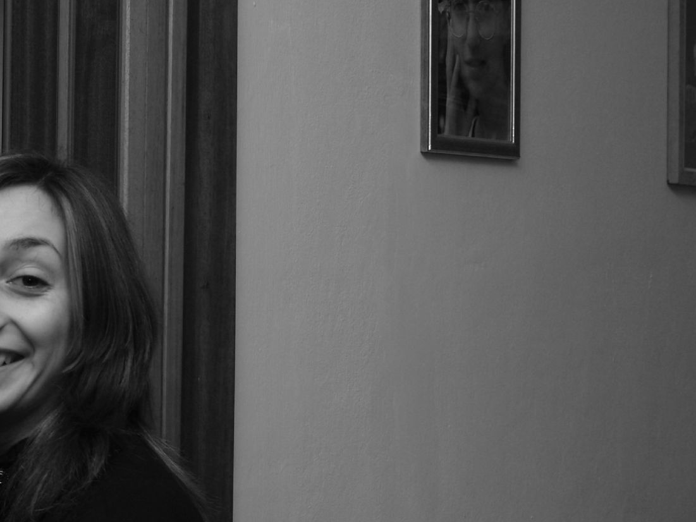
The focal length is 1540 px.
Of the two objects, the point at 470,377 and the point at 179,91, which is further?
the point at 470,377

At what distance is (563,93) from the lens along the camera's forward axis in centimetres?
320

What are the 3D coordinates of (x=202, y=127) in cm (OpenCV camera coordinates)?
(-21, -20, 226)

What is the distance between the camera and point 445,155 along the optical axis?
2.86 metres

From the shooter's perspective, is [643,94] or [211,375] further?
[643,94]

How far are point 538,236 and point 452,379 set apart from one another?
0.42m

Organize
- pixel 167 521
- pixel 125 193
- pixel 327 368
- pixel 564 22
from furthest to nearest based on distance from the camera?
pixel 564 22
pixel 327 368
pixel 125 193
pixel 167 521

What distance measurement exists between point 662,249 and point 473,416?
872 mm

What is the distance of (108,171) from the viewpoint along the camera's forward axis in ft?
7.13

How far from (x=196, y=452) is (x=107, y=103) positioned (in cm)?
52

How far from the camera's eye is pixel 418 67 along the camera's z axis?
2.79 meters

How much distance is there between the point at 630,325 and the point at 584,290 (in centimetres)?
22

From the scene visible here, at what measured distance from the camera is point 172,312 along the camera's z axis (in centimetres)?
221

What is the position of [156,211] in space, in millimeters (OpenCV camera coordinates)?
(-275, -71, 2200)

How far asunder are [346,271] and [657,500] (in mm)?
1298

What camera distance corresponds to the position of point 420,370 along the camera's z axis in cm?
279

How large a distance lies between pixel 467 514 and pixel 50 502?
171 cm

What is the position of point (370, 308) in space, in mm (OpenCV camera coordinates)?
(38, 81, 2653)

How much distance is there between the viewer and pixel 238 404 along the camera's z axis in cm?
236

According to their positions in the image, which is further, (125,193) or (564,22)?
(564,22)

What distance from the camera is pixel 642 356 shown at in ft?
11.4

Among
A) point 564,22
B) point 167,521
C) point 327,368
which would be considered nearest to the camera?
point 167,521

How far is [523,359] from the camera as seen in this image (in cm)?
308
